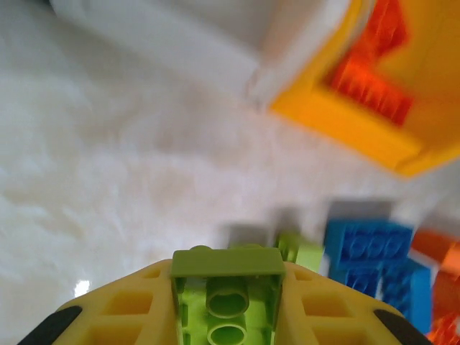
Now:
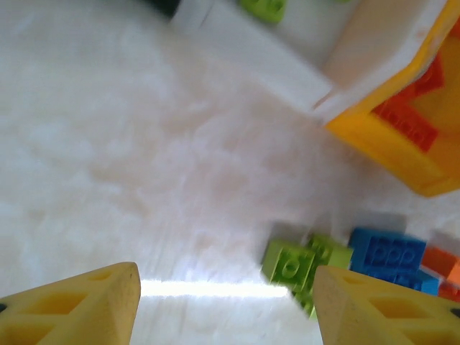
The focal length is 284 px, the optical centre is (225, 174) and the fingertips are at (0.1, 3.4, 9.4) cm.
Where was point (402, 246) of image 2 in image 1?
[385, 235]
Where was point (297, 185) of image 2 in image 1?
[254, 181]
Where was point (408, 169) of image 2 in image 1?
[379, 146]
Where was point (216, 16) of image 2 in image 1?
out of view
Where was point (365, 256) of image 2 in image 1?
[341, 251]
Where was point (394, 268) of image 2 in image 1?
[378, 261]
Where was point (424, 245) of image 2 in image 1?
[411, 231]
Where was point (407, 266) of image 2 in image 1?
[393, 257]
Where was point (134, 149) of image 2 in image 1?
[53, 164]
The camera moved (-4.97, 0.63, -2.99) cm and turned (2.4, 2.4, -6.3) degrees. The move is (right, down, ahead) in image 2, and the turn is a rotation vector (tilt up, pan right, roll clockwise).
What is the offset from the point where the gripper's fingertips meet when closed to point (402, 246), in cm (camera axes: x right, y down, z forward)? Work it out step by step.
Match in image 1: (385, 235)
Lens distortion: small
Without the rotation = (385, 235) rotated by (-2.4, -2.4, 6.3) degrees = (363, 263)
Shift in x = 363 - 402 = -39 px
Pixels from centre = 363 - 225 = 138 px
Depth = (focal length * move right - pixels from centre * move ahead) / shift = (284 * (-4.97) - 138 * (-2.99)) / (-39) = (-1411.48 - (-412.62)) / (-39) = -998.86 / (-39) = 25.6 cm
Right of the camera ≈ 16.2 cm
Down from the camera ≈ 6.5 cm
From the fingertips = (right, down, depth) - fingertips = (16.2, 6.5, 25.6) - (0.1, 3.4, 9.4) = (16.1, 3.1, 16.2) cm
Between the fingers? no
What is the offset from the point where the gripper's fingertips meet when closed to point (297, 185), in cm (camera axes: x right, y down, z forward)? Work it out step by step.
Match in image 1: (254, 181)
Lens distortion: small
Without the rotation = (254, 181) rotated by (-2.4, -2.4, 6.3) degrees = (241, 195)
Shift in x = 241 - 297 = -56 px
Pixels from centre = 241 - 225 = 16 px
Depth = (focal length * move right - pixels from centre * move ahead) / shift = (284 * (-4.97) - 16 * (-2.99)) / (-56) = (-1411.48 - (-47.84)) / (-56) = -1363.64 / (-56) = 24.4 cm
Right of the camera = (x - centre x) * depth / focal length = (297 - 225) * 24.4 / 284 = 6.2 cm
Down from the camera = (y - centre y) * depth / focal length = (185 - 174) * 24.4 / 284 = 0.9 cm
From the fingertips = (right, down, depth) - fingertips = (6.2, 0.9, 24.4) - (0.1, 3.4, 9.4) = (6.1, -2.5, 15.0) cm
Between the fingers? no
